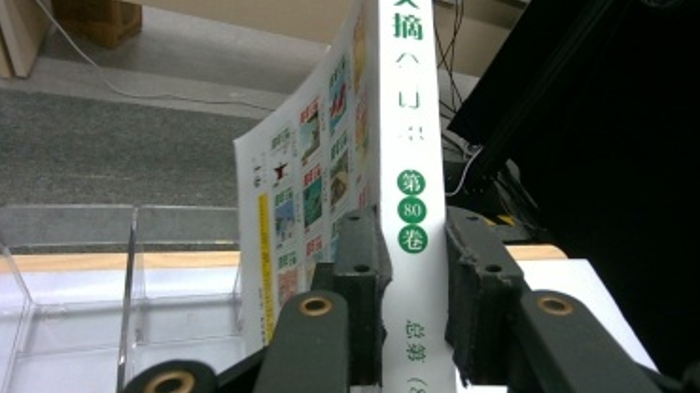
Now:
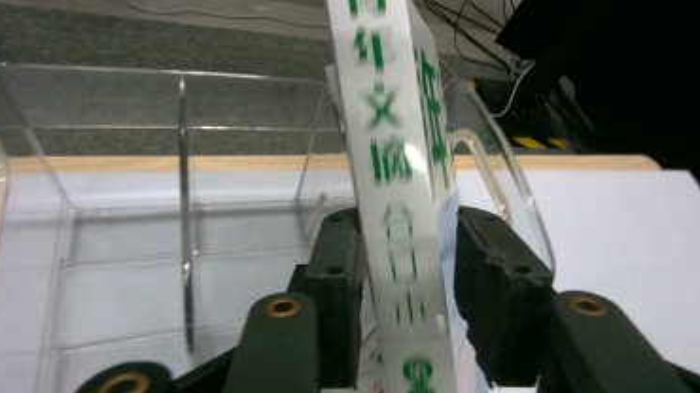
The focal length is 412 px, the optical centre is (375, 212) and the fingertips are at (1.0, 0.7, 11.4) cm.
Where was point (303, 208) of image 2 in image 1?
[237, 301]
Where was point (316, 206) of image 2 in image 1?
[247, 300]
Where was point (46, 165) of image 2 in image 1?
[13, 266]
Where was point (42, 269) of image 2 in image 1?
[0, 360]
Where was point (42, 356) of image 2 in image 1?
out of view
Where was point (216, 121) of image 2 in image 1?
[163, 236]
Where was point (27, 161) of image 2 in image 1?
out of view
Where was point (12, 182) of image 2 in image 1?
out of view
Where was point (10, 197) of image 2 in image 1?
out of view
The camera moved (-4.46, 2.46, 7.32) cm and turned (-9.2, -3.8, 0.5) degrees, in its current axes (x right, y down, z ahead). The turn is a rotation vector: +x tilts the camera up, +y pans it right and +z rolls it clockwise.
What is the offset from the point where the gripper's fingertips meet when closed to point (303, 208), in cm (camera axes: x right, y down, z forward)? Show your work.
Match in image 1: (237, 301)
Lens distortion: small
With the camera's turn undone = (237, 301) rotated by (9.2, 3.8, -0.5) degrees = (270, 233)
Parallax in x = 270 - 303 = -33 px
Pixels from centre = 270 - 375 = -105 px
Depth = (focal length × move right - pixels from centre × move ahead) / parallax = (412 × (-4.46) - (-105) × 7.32) / (-33) = (-1837.52 - (-768.6)) / (-33) = -1068.92 / (-33) = 32.4 cm
Right of the camera = (x - centre x) × depth / focal length = (303 - 375) × 32.4 / 412 = -5.7 cm
Down from the camera = (y - centre y) × depth / focal length = (208 - 212) × 32.4 / 412 = -0.3 cm
Offset = (right, down, depth) - fingertips = (-5.7, -0.3, 32.4) - (1.0, 0.7, 11.4) = (-6.7, -1.0, 21.0) cm
Between the fingers? no
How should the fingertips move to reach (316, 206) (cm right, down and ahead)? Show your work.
Match in image 1: (247, 300)
Lens distortion: small
With the camera's turn undone = (247, 300) rotated by (9.2, 3.8, -0.5) degrees = (279, 233)
Parallax in x = 279 - 316 = -37 px
Pixels from centre = 279 - 375 = -96 px
Depth = (focal length × move right - pixels from centre × move ahead) / parallax = (412 × (-4.46) - (-96) × 7.32) / (-37) = (-1837.52 - (-702.72)) / (-37) = -1134.8 / (-37) = 30.7 cm
Right of the camera = (x - centre x) × depth / focal length = (316 - 375) × 30.7 / 412 = -4.4 cm
Down from the camera = (y - centre y) × depth / focal length = (206 - 212) × 30.7 / 412 = -0.4 cm
Offset = (right, down, depth) - fingertips = (-4.4, -0.4, 30.7) - (1.0, 0.7, 11.4) = (-5.4, -1.1, 19.3) cm
Between the fingers? no
